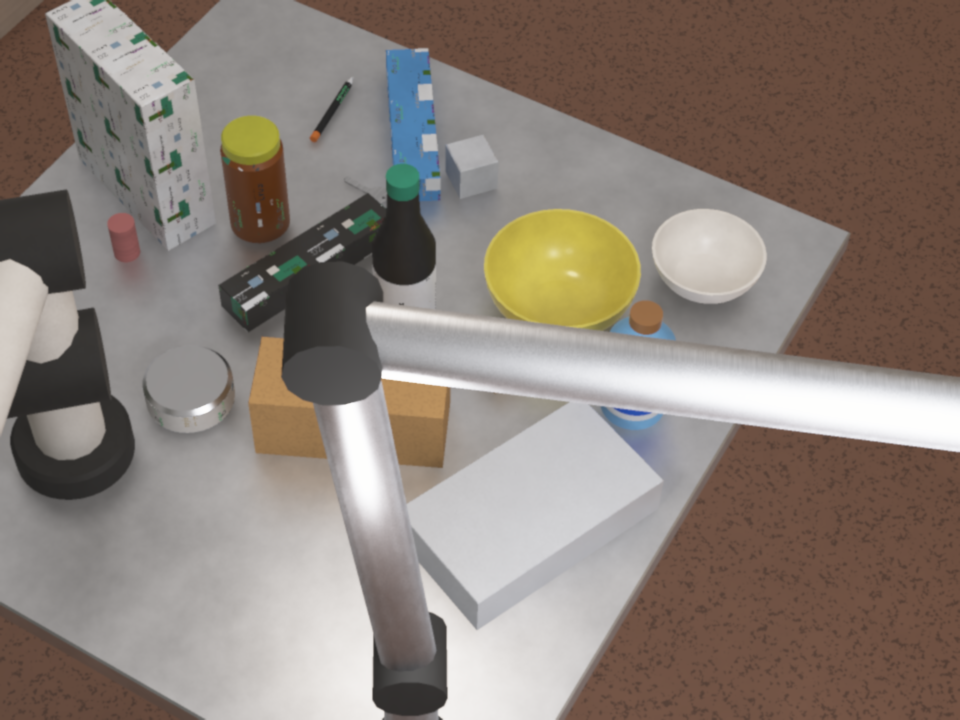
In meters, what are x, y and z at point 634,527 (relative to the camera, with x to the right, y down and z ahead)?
(0.142, 0.154, 1.579)

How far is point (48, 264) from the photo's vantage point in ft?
4.566

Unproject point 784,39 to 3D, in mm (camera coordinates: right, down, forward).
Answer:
(539, -568, 3040)

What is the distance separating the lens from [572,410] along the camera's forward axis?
1598 millimetres

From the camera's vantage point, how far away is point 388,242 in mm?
1571

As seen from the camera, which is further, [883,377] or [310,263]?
[310,263]

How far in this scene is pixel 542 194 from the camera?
6.004ft

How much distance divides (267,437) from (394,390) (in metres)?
0.131

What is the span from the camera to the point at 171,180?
170.3 cm

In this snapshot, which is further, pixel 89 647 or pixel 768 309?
pixel 768 309

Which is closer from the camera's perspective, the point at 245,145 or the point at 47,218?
the point at 47,218

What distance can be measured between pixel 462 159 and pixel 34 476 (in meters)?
0.553

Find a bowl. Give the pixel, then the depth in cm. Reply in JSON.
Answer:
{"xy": [708, 255], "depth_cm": 177.6}

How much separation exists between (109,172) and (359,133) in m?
0.275

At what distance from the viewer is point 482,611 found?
1.489 metres

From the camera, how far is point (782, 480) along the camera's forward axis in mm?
2469

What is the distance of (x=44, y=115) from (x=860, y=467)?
1458 millimetres

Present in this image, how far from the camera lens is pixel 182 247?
177.4 cm
